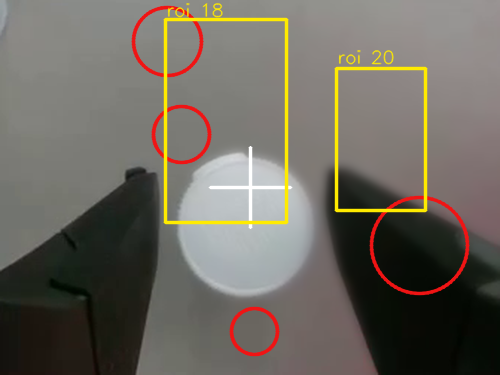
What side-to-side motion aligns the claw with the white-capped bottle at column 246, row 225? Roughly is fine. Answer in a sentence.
The lateral offset of the white-capped bottle at column 246, row 225 from the gripper fingertips is 3 millimetres to the left.
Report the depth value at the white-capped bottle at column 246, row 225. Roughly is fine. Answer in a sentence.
By my estimate, the white-capped bottle at column 246, row 225 is 95 millimetres from the camera.
